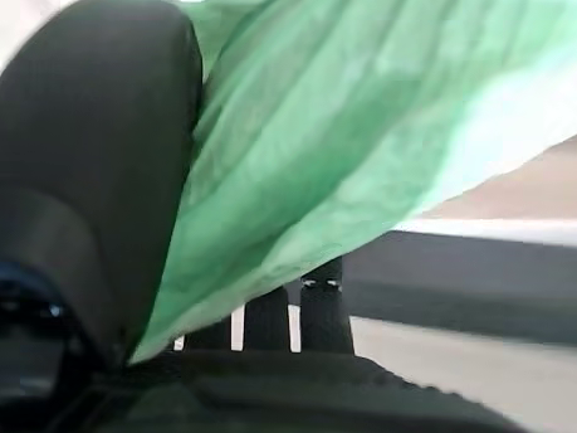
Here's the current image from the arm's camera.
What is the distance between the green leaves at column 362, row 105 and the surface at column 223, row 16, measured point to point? 4.3 cm
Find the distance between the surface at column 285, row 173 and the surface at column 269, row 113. 1.4 cm
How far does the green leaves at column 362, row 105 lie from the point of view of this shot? 9.0 cm
